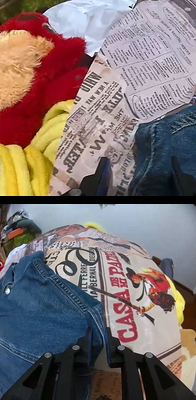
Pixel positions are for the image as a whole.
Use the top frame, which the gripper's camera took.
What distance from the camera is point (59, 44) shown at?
29.0cm

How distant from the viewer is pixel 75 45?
298 millimetres

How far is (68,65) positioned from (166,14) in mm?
207

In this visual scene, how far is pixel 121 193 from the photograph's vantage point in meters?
0.130

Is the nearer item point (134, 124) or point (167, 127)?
point (167, 127)

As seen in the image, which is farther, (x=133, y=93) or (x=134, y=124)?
(x=133, y=93)

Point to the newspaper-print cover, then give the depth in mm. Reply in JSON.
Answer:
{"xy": [164, 59], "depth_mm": 222}

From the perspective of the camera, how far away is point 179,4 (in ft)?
0.907

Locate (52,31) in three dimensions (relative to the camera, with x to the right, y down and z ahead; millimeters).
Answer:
(-96, -134, 308)

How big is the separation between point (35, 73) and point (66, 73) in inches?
2.13

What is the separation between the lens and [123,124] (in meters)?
0.167

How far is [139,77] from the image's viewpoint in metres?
0.204

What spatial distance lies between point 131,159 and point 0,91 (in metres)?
0.207

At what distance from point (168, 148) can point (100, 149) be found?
0.072 meters

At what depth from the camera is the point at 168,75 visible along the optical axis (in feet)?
0.668

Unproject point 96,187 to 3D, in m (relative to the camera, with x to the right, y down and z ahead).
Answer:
(-0.003, 0.048, 0.081)

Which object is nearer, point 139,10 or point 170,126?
point 170,126

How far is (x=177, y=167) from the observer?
0.281 feet
